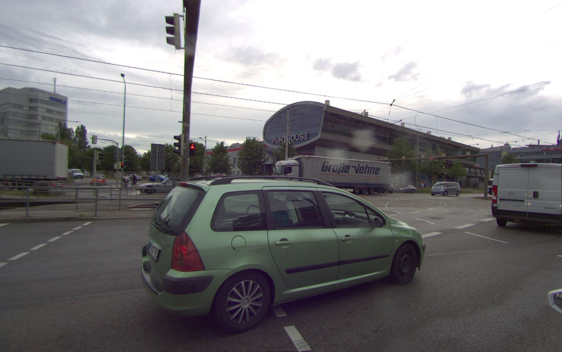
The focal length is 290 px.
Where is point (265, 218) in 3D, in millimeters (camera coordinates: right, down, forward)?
(-210, 460, 3435)

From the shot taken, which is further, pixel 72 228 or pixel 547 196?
pixel 547 196

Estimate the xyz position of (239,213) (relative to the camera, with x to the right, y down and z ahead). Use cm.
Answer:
(-51, 40, 336)

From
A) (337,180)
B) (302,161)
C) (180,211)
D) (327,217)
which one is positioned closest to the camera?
(180,211)

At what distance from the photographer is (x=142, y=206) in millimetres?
2535

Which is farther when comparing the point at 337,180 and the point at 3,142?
the point at 337,180

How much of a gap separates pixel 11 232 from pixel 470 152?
44225 mm

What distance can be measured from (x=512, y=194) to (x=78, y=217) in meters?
14.0

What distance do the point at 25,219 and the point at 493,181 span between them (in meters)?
15.2

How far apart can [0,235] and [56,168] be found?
69.2 feet

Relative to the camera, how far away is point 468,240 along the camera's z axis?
7.80m

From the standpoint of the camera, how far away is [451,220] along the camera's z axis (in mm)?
11379

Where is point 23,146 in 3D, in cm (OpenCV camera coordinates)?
(-2086, -243, 2313)

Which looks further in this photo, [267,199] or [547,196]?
[547,196]

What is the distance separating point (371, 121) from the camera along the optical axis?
67.5 metres

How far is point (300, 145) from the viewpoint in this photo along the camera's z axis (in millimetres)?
63601

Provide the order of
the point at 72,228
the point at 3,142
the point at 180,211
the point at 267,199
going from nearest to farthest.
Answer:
1. the point at 267,199
2. the point at 180,211
3. the point at 72,228
4. the point at 3,142

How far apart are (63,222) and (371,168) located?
33.3m

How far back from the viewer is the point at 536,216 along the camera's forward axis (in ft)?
30.1

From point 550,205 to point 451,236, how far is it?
3.70m

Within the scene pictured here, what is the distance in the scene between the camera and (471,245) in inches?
279

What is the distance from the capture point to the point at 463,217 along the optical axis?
12158mm

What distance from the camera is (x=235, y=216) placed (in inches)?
128
